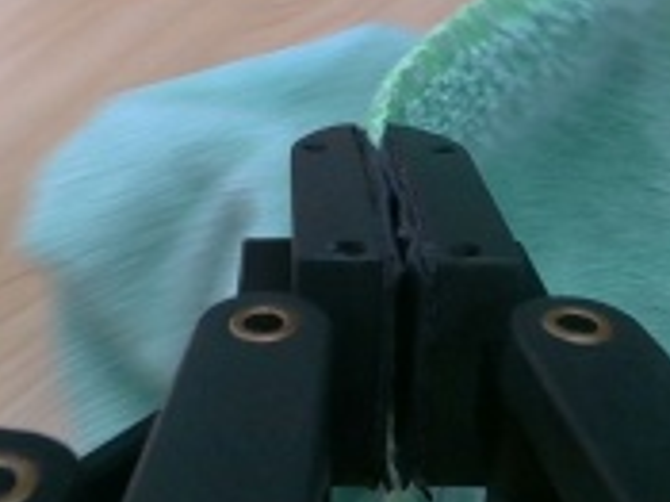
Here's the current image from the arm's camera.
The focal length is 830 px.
Using depth, how far is pixel (x=369, y=358) from pixel (x=78, y=270)?
[1] 3 centimetres [2] 12 centimetres [3] 5 centimetres [4] 8 centimetres
-> 2
Pixel (x=289, y=32) or pixel (x=44, y=438): which one is nearer the camera?
[1] pixel (x=44, y=438) [2] pixel (x=289, y=32)
-> 1
What depth does the camera see pixel (x=369, y=358) at?
[1] 17 centimetres [2] 9 centimetres
-> 2
Is pixel (x=78, y=270) less than 40 centimetres out from the lens?
[1] Yes [2] No
-> 1
How far is pixel (x=629, y=450) from where the picture was taken?
[1] 6 centimetres [2] 13 centimetres
-> 1
which is nearer, pixel (x=323, y=101) or pixel (x=312, y=231)
[1] pixel (x=312, y=231) [2] pixel (x=323, y=101)
-> 1
